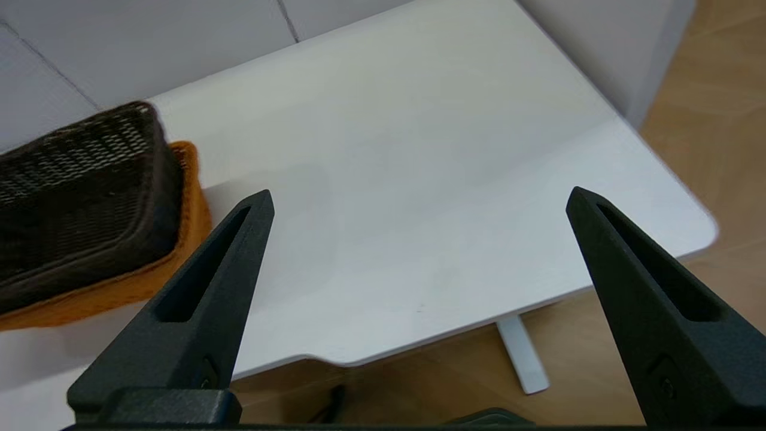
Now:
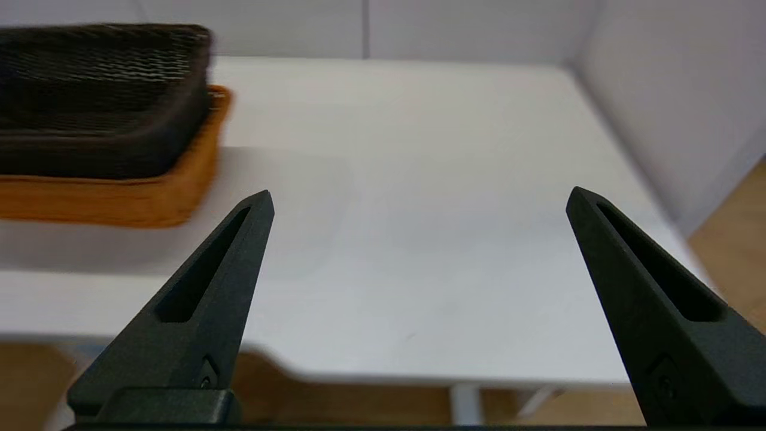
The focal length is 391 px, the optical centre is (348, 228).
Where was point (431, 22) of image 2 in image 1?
out of view
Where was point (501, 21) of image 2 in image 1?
out of view
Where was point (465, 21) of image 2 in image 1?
out of view
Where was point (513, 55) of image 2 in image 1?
out of view
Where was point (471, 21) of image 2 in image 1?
out of view
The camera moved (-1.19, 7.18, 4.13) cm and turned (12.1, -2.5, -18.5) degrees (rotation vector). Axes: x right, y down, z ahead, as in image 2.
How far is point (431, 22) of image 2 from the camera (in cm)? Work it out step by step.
In image 1: out of view, so can't triangulate
Depth by eye ≈ 58.6 cm
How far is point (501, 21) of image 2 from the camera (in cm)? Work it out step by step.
In image 1: out of view, so can't triangulate
Depth by eye ≈ 58.6 cm
